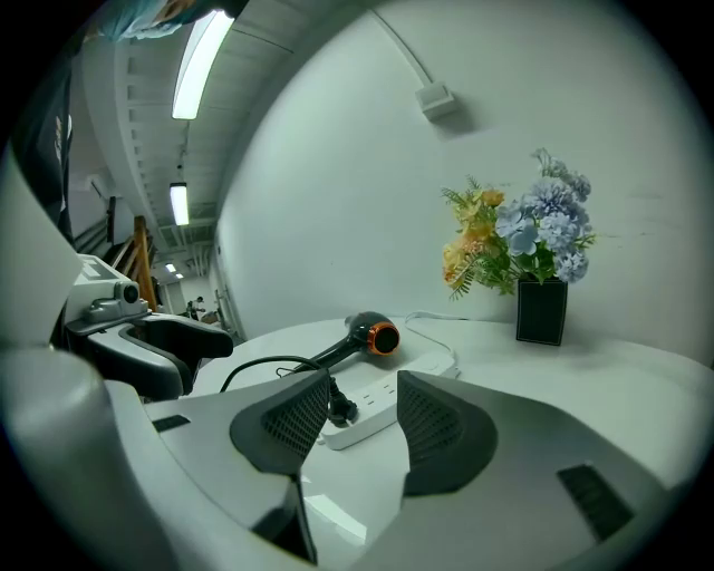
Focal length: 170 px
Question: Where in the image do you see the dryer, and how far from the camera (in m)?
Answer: (359, 338), 0.321 m

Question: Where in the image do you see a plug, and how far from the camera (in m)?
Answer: (340, 405), 0.168 m

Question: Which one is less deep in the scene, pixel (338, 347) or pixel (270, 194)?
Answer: I'd say pixel (338, 347).

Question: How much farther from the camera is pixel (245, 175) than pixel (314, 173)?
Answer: Close to 0.541 m.

